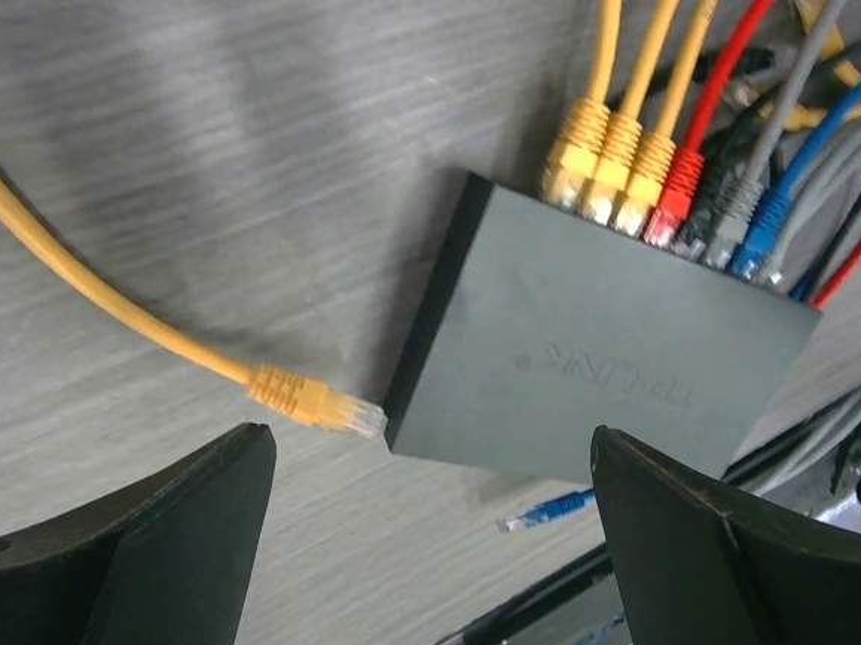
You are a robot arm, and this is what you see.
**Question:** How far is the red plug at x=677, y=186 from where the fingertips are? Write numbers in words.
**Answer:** Thirteen centimetres

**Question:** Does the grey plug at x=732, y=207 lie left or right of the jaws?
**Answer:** Right

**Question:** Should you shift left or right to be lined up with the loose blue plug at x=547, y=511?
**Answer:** Right

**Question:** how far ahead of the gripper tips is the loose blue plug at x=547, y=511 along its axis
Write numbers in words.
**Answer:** Four centimetres

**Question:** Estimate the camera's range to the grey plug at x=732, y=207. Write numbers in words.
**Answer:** Twenty-two centimetres

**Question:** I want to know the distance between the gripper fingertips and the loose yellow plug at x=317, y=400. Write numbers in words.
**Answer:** Five centimetres

